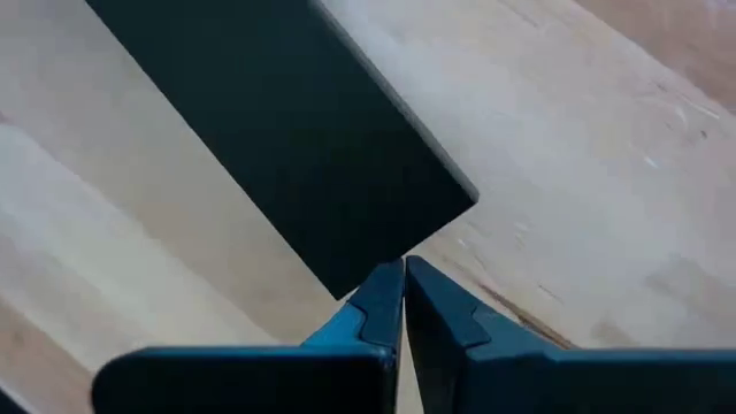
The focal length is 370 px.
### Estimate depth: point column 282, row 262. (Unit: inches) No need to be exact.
7in

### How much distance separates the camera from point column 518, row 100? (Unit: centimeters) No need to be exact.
14cm

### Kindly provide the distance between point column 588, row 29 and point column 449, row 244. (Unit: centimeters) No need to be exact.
9cm

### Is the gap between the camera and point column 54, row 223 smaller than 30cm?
yes

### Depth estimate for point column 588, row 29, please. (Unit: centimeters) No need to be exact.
13cm

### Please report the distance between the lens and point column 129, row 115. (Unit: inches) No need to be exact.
7in

